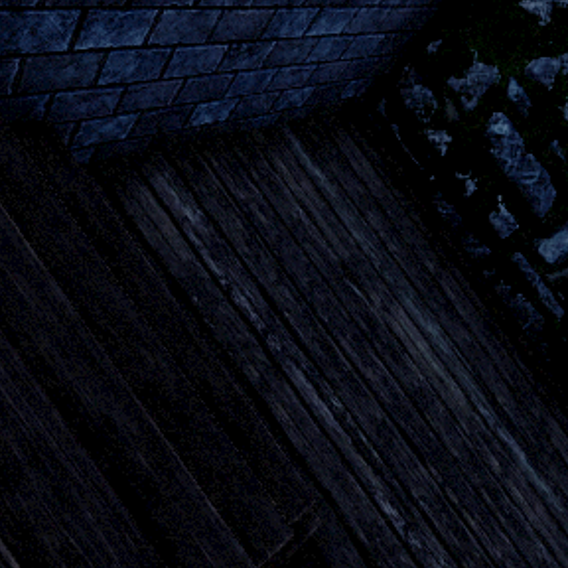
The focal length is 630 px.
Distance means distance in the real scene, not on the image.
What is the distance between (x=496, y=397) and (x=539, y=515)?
0.81 meters

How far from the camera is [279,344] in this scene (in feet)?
10.9

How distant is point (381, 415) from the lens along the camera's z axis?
11.4 feet

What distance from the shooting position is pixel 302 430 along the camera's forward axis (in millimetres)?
3071

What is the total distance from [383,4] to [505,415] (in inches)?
101

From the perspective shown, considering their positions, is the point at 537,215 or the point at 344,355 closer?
the point at 344,355

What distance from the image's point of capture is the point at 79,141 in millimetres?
3062

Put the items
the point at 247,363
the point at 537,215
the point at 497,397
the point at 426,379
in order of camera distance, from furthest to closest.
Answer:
the point at 537,215
the point at 497,397
the point at 426,379
the point at 247,363

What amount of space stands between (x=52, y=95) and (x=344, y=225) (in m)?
2.07

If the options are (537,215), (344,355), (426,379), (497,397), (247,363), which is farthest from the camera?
(537,215)

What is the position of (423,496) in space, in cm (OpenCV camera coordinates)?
(76, 116, 330)

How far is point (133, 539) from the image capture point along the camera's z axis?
1343 millimetres

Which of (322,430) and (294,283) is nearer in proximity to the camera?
(322,430)

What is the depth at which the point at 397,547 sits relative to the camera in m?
3.00

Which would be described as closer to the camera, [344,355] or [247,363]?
[247,363]

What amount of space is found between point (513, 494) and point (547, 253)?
1.71 metres

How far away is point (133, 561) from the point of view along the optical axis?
131 centimetres

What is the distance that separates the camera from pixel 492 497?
3619mm

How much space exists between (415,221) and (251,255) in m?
1.69

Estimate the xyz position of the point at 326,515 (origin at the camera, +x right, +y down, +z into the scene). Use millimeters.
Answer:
(204, 1108, 2859)

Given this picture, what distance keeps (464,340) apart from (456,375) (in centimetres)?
35

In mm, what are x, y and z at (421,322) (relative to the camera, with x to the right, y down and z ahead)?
(881, 282, 4161)

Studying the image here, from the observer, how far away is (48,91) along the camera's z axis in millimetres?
2646
